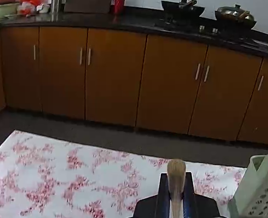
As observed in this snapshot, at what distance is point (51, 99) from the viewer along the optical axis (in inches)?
62.91

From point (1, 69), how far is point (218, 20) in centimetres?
169.4

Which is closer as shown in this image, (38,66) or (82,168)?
(82,168)

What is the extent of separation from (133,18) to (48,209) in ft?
4.88

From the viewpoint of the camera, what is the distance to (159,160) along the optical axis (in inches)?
16.74

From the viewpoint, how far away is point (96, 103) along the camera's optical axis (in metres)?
1.56

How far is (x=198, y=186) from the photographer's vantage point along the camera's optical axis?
14.34 inches

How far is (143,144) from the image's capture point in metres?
1.52

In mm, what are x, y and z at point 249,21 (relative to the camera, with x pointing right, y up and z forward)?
(772, 629, 1320)

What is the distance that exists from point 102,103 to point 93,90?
0.353ft

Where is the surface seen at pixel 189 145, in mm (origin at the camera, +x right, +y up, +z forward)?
(392, -262, 1544)

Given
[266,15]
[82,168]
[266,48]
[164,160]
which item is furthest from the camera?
[266,15]

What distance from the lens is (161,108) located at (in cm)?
150.0

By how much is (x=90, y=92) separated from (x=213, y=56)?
2.784ft

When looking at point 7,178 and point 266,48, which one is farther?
point 266,48

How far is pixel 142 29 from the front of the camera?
1.29m

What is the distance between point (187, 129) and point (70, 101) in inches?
34.23

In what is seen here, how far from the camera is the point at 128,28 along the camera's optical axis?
130.2cm

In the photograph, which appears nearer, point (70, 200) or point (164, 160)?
point (70, 200)

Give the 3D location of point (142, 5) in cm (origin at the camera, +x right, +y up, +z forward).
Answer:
(3.6, 87.1, 173.5)

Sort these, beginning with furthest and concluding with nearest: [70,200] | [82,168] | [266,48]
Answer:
[266,48]
[82,168]
[70,200]

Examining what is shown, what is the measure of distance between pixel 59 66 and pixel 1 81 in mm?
587

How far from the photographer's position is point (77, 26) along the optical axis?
1331 millimetres
